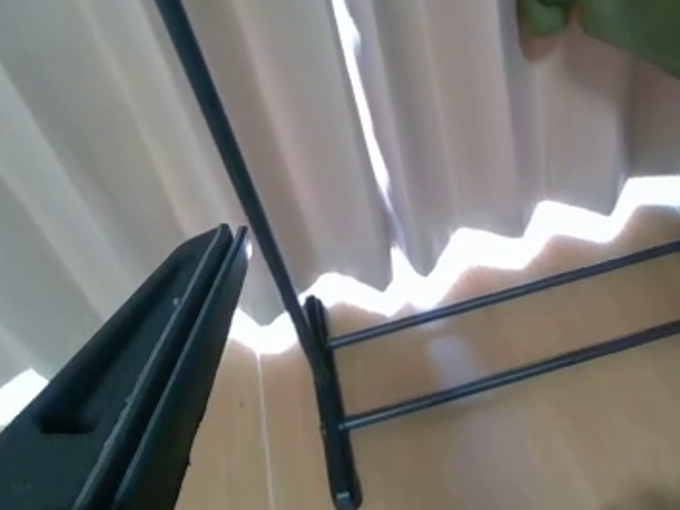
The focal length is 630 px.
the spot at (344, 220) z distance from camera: 40.1 inches
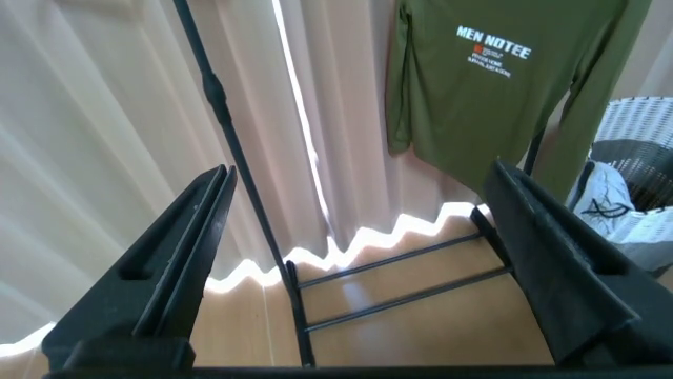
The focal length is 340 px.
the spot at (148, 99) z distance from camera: 30.4 inches
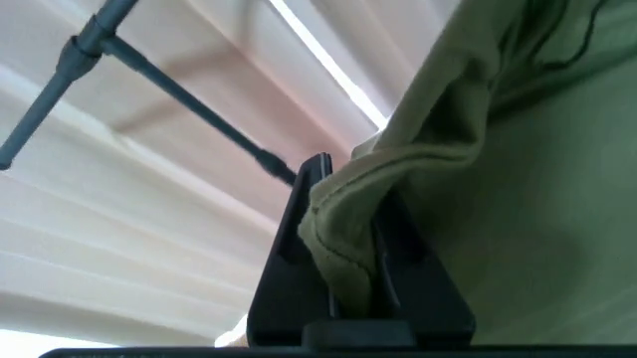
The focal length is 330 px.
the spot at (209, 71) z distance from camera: 23.4 inches
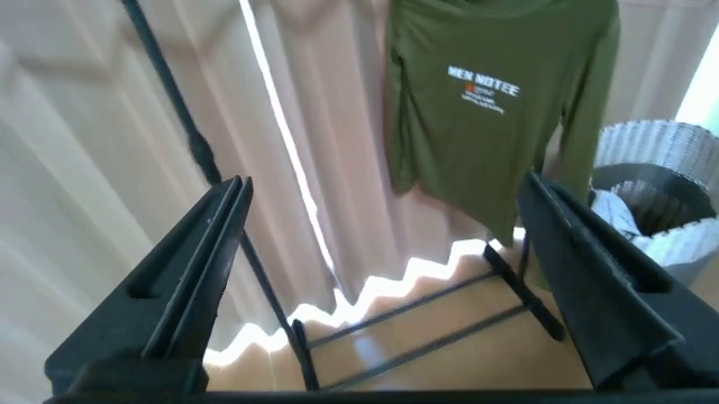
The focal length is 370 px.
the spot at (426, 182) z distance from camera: 36.5 inches
